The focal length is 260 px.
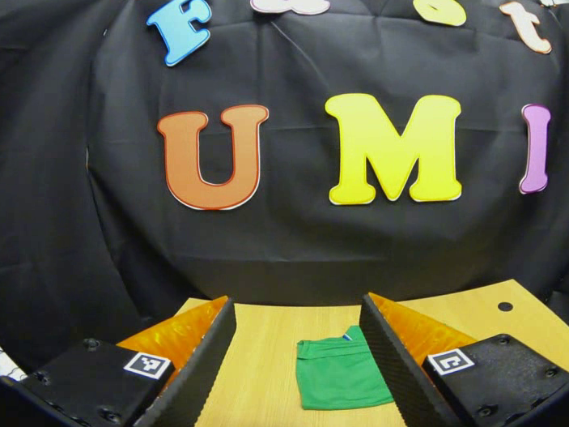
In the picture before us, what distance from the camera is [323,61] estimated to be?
1.661ft

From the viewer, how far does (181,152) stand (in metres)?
0.599

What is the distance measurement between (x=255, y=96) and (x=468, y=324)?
0.834 metres

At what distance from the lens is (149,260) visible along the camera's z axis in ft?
2.284

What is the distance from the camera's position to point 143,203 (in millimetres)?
619

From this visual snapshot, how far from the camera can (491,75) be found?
1.445 feet

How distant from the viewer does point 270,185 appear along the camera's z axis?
1.967 ft

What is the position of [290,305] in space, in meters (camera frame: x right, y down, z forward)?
(0.013, 0.294, 0.685)

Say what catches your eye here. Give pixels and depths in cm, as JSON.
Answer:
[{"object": "green fabric shirt", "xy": [340, 377], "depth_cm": 42.8}]

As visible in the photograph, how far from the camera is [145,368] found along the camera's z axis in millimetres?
59

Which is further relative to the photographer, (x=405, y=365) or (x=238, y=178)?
(x=238, y=178)

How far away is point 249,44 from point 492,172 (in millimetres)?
735

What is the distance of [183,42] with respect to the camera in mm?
521

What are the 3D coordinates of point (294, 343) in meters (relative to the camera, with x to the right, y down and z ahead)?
(0.017, 0.347, 0.535)

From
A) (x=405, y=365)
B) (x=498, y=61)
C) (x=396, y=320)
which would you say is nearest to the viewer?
(x=405, y=365)

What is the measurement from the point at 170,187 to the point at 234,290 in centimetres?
35.8

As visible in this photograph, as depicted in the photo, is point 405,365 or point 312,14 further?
point 312,14

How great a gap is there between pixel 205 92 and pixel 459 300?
0.937 metres
